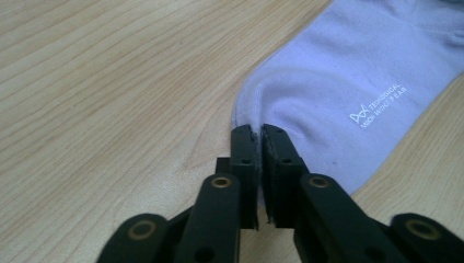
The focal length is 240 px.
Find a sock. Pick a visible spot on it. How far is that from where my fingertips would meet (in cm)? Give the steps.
Where the fingertips would meet: pixel (252, 147), depth ≈ 11.4 cm
Sock: pixel (350, 82), depth ≈ 12.7 cm
Ahead = object depth − fingertip depth = 12.7 − 11.4 = 1.3 cm
Right of the fingertips ≈ 5.4 cm
Down from the fingertips ≈ -3.4 cm
Total distance = √(ahead² + right² + down²) = √(1.3² + 5.4² + (-3.4)²) = 6.5 cm
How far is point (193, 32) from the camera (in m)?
0.148
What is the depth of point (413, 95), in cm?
13.0
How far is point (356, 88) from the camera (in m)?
0.126
